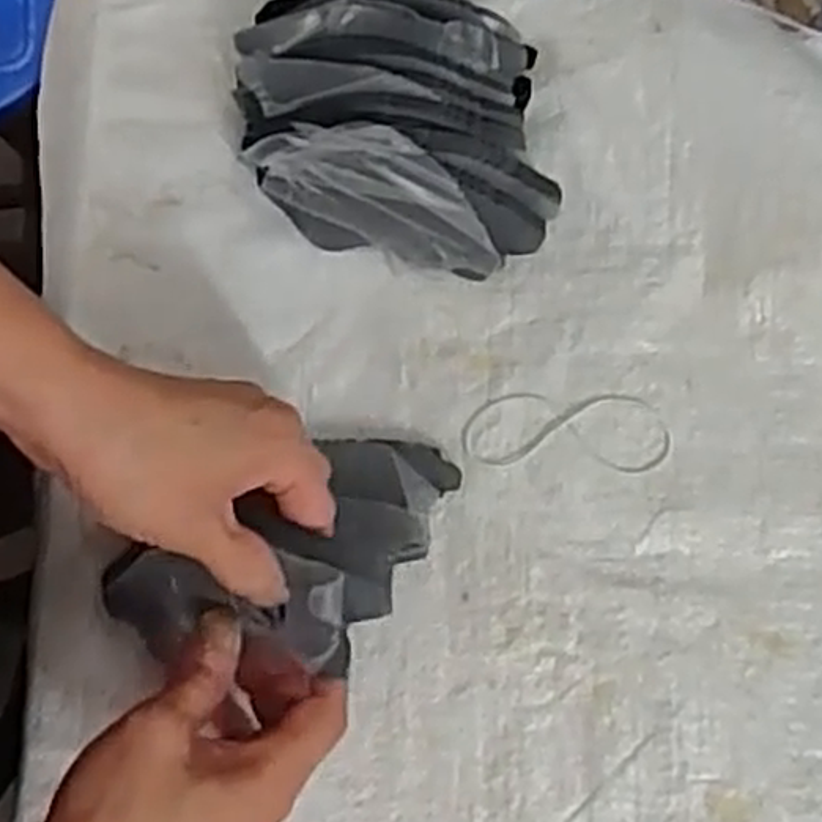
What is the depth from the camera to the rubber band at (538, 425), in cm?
48.4
